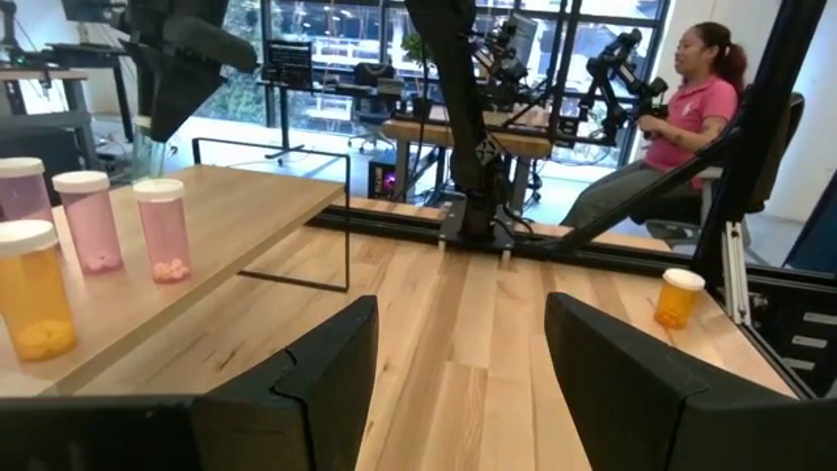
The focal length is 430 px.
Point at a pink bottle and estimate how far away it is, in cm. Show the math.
Location: (83, 187)
Edges: (77, 171), (110, 271)
Apparent span = sqrt((110 - 77)^2 + (271 - 171)^2) = 105 px
Physical span ≈ 6.6 cm
Distance from the camera = focal length * physical span / apparent span = 430 * 6.6 / 105 = 27.0 cm
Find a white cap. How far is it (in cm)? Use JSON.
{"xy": [28, 236], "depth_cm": 18.2}
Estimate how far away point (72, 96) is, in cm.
319.4
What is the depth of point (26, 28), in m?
3.082
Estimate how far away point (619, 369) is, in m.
0.073
